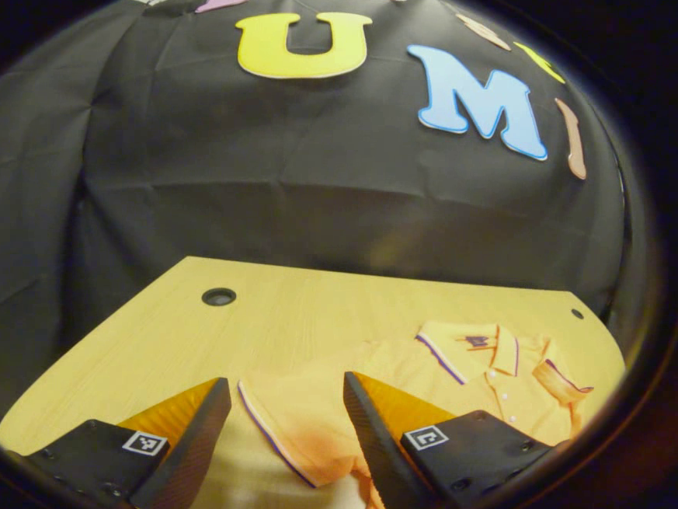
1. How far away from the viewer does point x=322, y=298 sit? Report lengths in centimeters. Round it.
42 cm
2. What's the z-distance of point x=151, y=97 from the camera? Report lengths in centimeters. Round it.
37 cm
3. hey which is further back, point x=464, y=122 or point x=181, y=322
Point x=464, y=122
